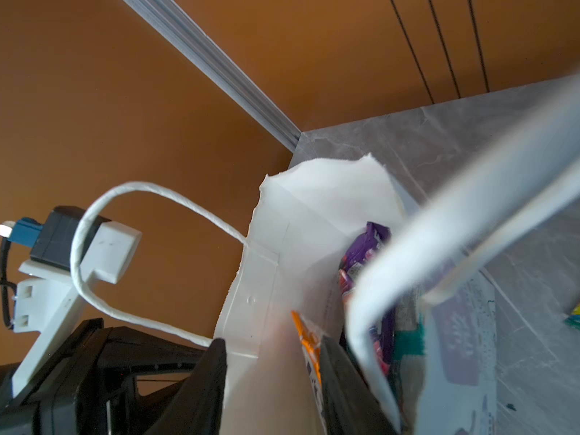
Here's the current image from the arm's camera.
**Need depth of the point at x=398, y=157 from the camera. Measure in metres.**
0.446 metres.

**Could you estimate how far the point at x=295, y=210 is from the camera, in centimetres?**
23.3 centimetres.

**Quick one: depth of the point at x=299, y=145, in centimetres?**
65.8 centimetres.

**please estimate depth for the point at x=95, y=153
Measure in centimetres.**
39.8 centimetres.

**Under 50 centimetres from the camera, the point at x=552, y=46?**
Yes.

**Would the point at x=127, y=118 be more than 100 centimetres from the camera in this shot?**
No.

